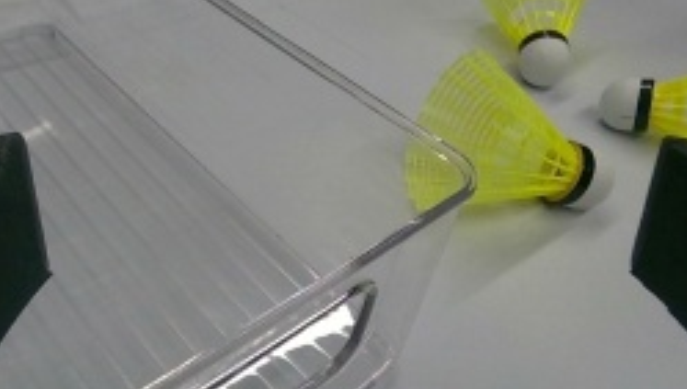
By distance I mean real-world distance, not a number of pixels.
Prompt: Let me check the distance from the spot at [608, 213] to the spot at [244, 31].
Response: The distance of the spot at [608, 213] from the spot at [244, 31] is about 0.177 m.

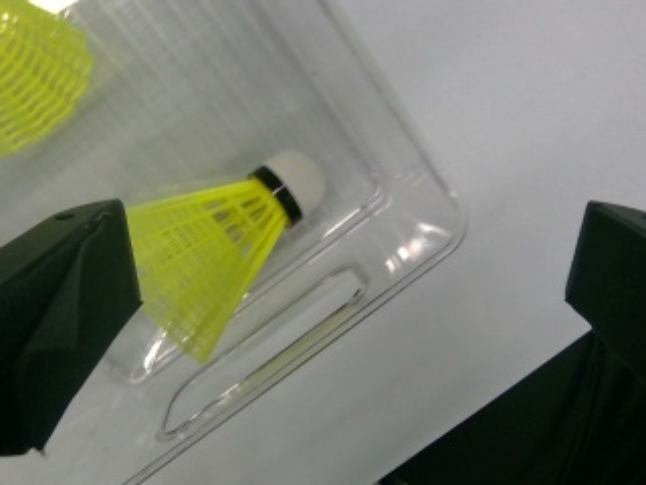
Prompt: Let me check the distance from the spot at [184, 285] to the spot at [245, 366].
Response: The distance of the spot at [184, 285] from the spot at [245, 366] is about 0.075 m.

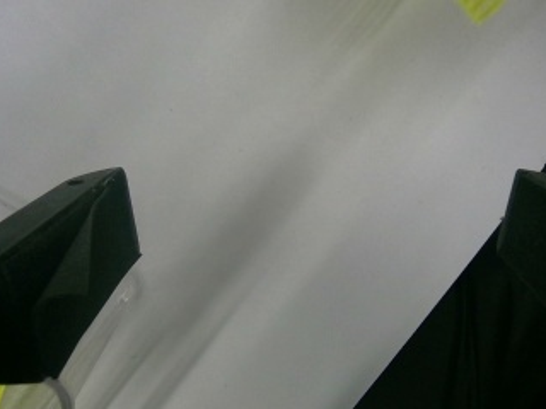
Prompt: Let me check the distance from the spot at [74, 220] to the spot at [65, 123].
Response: The distance of the spot at [74, 220] from the spot at [65, 123] is about 0.103 m.

